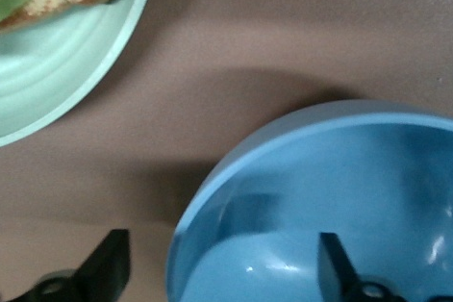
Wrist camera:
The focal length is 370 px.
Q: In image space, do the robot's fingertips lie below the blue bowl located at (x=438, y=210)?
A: Yes.
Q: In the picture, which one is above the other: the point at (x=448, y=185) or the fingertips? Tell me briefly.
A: The point at (x=448, y=185) appears above the fingertips in the picture.
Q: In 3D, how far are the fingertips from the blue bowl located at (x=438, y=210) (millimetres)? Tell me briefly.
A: 95 mm, roughly.
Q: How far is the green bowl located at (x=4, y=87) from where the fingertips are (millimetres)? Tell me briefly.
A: About 115 mm.
